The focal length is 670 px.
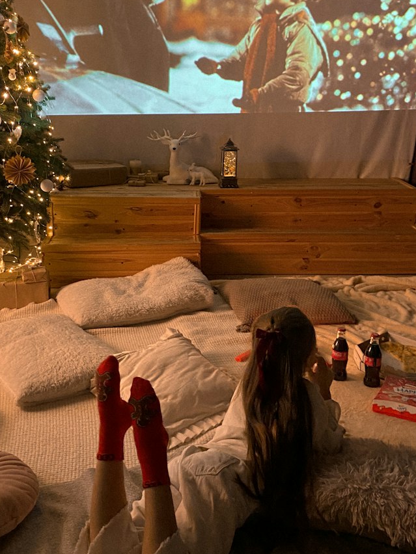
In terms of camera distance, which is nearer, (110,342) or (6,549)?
(6,549)

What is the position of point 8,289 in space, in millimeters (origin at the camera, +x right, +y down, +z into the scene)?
(-919, 57, 3090)

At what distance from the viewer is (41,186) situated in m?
3.14

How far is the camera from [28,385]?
7.55 ft

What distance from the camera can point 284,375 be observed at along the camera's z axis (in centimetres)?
153

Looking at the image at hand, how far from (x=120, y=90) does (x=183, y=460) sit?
2.77 meters

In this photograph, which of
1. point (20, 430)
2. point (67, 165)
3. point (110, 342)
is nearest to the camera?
point (20, 430)

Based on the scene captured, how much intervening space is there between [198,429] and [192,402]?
0.32 feet

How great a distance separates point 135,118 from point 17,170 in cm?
110

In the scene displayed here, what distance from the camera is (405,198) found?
3.77 m

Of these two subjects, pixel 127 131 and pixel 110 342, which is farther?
pixel 127 131

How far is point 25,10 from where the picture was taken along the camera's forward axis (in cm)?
368

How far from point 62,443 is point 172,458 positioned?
49 cm

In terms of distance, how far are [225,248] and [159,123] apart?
0.90 m

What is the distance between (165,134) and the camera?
3902mm

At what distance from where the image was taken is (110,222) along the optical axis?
353cm

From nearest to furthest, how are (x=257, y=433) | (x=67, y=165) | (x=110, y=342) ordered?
(x=257, y=433) < (x=110, y=342) < (x=67, y=165)

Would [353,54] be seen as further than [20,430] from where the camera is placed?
Yes

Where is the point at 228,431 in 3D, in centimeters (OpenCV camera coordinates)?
(5, 38, 169)

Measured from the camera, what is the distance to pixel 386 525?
5.28 feet

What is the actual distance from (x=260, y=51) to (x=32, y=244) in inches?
68.4

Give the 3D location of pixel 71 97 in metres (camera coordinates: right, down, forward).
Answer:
(-0.79, -1.05, 3.82)

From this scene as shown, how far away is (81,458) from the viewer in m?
2.04
